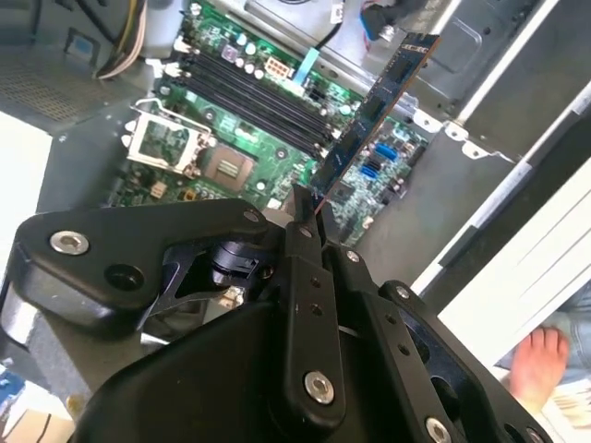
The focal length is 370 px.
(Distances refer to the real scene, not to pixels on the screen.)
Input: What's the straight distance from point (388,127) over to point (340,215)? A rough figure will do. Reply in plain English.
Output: The distance is about 100 mm.
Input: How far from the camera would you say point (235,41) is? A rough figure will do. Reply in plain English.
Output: 306 mm from the camera.
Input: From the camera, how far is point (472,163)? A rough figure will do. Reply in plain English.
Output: I'd estimate 282 mm.
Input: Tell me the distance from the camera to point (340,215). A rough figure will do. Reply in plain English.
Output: The depth is 384 mm.
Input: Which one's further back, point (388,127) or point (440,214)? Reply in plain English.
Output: point (388,127)
